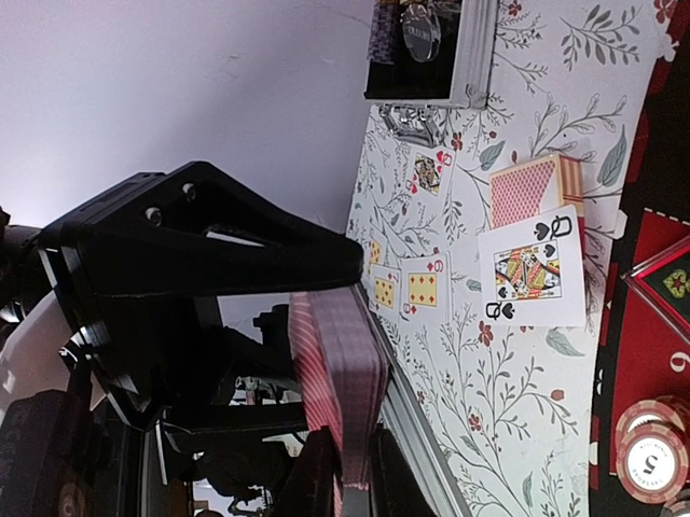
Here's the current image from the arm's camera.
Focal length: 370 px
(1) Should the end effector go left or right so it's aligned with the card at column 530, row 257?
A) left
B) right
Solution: B
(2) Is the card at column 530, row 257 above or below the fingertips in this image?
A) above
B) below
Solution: A
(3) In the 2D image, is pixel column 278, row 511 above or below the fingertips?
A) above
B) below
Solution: B
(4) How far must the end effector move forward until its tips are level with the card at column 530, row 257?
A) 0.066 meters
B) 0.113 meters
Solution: B
